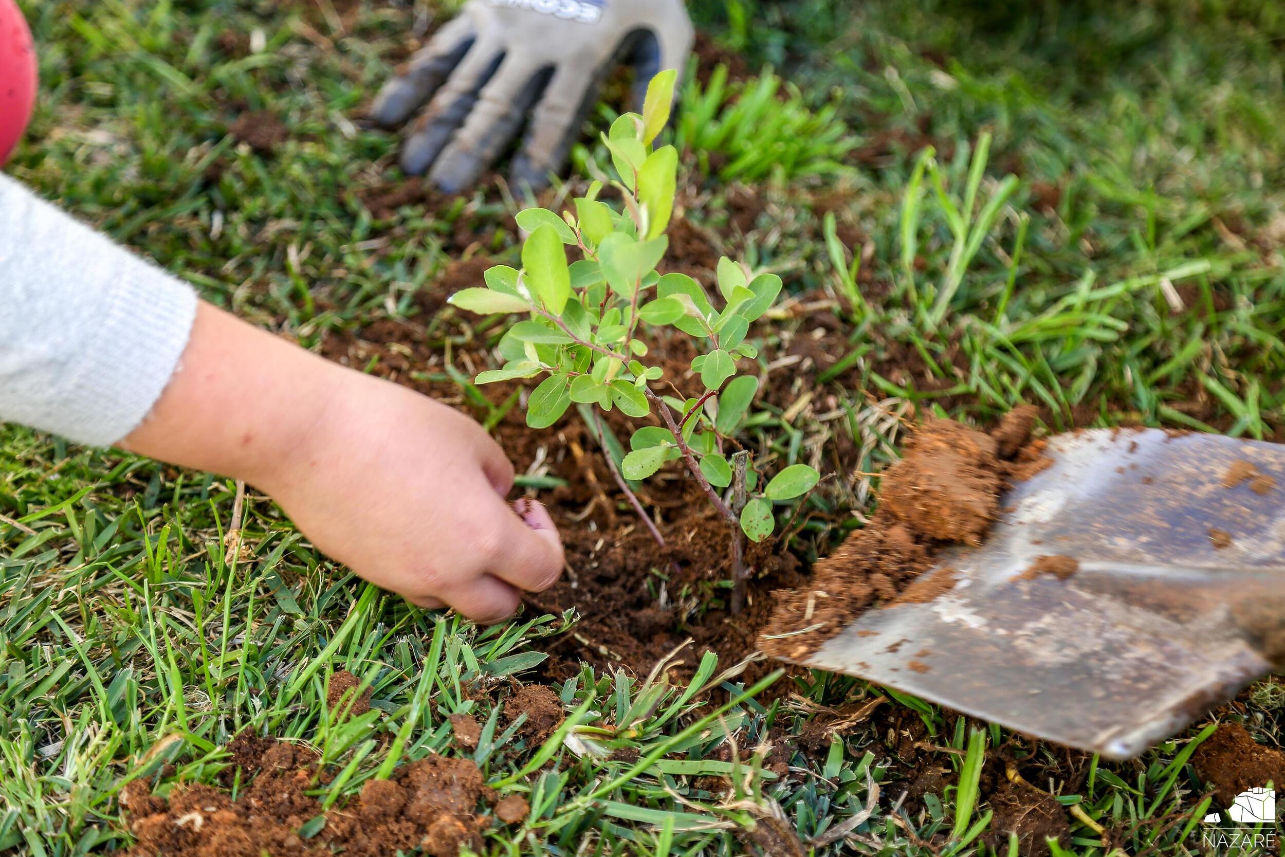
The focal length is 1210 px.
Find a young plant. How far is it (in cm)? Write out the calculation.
Position in the image: (620, 325)
Opposite edges: (577, 202), (743, 603)
Span in the image = √((743 − 577)² + (603 − 202)²) = 434 px
Real span ≈ 16.0 cm
Distance from the camera = focal length × real span / span in the image = 1210 × 16.0 / 434 = 44.6 cm
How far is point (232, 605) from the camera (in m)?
0.50
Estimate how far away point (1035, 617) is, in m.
0.45
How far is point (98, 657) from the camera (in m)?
0.48
